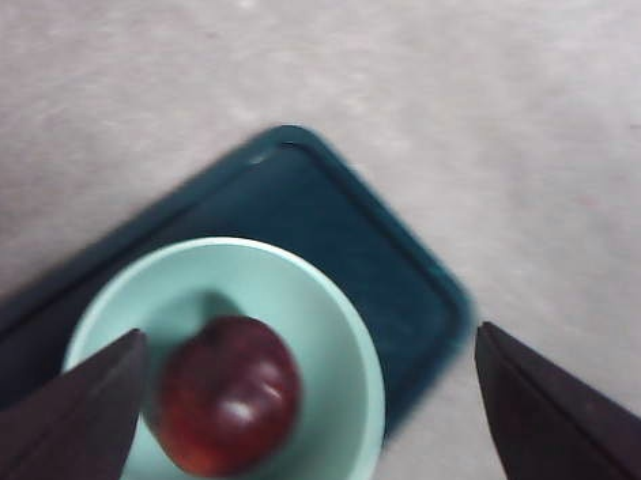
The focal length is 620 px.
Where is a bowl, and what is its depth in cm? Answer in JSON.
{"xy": [336, 329], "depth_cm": 27.6}
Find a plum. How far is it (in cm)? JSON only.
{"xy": [230, 396], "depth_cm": 25.1}
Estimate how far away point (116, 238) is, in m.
0.304
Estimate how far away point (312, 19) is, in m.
0.421
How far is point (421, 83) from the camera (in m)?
0.424
